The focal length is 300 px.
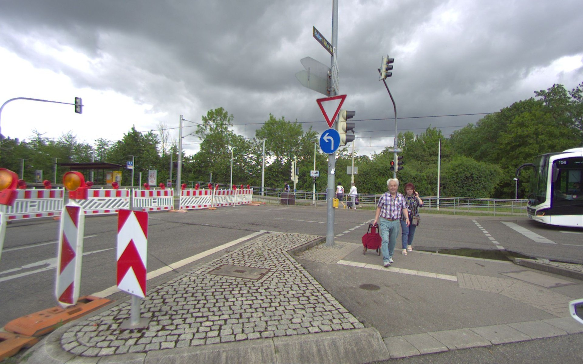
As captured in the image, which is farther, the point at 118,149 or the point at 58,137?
the point at 58,137

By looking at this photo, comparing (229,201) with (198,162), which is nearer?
(229,201)

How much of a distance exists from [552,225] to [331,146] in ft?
35.7

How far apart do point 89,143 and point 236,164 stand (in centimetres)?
3714

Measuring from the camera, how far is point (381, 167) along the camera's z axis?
33.4 metres

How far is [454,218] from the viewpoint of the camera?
13.6 meters

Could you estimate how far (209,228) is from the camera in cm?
911

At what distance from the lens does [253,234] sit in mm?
8519

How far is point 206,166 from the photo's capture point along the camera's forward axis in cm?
4428

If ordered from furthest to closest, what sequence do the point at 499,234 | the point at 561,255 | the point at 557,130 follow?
the point at 557,130 > the point at 499,234 > the point at 561,255

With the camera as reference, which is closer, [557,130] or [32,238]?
[32,238]

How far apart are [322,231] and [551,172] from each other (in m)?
8.99

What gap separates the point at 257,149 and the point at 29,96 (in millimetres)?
30385

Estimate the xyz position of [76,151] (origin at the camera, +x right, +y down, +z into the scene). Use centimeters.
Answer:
(-4370, -639, 5999)

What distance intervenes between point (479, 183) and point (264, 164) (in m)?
25.8

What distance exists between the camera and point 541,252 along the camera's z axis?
7.03 meters

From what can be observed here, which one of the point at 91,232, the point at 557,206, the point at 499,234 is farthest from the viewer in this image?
the point at 557,206

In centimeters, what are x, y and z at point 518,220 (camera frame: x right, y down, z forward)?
(1029, 159, 1368)

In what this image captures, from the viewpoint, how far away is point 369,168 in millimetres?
33940

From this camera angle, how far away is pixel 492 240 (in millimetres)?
8375

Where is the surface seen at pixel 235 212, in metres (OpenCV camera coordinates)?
(-2.74, 1.26, 14.11)

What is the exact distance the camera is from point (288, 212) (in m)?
14.5

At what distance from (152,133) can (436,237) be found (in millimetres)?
55588
